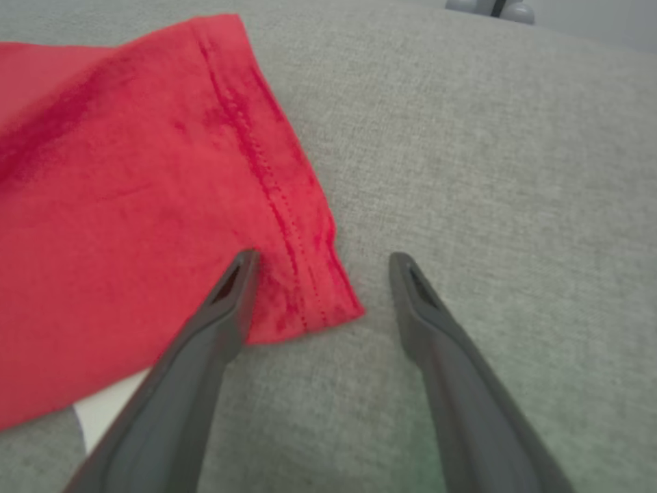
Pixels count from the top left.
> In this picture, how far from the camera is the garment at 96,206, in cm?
10.8
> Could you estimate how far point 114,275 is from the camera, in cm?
10.0
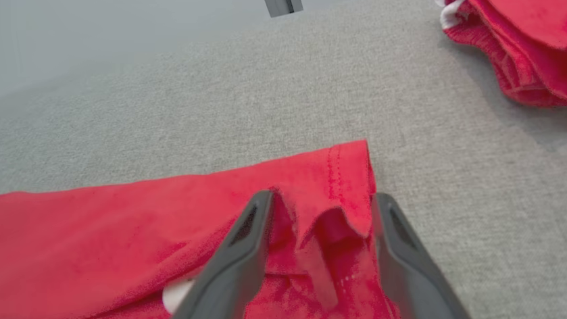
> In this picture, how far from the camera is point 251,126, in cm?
20.8
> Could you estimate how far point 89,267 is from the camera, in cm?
15.4
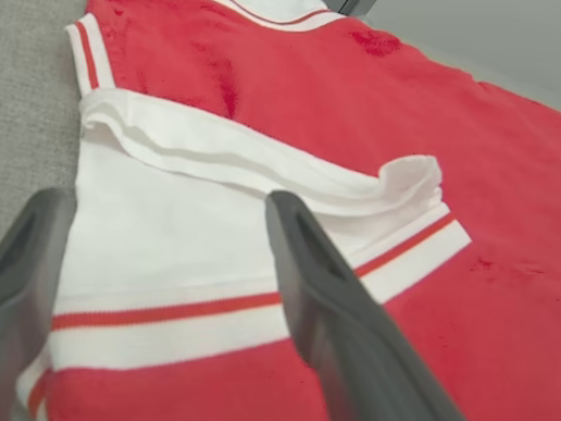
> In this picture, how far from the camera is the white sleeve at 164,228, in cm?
16.4
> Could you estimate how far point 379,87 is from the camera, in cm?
30.4
